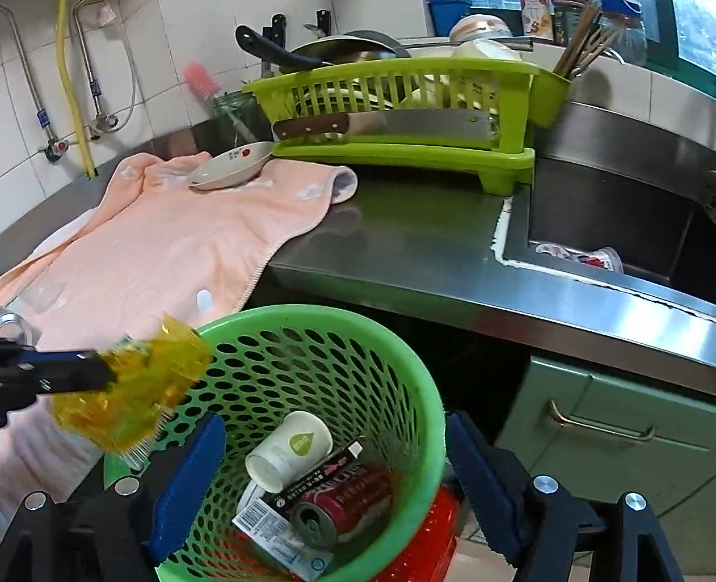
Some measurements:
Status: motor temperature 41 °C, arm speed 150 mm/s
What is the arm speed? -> The arm speed is 150 mm/s.
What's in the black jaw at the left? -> A crumpled yellow wrapper
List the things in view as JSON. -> ["green basket", "paper cup", "red can", "yellow wrapper", "pink towel", "plate", "dish rack", "cleaver", "chopsticks", "sink", "cabinet"]
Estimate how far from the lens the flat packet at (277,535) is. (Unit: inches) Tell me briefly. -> 11.0 inches, roughly.
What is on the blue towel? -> The towel is pink; a plate is on it.
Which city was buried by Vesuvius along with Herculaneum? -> Pompeii was buried by the eruption in AD 79.
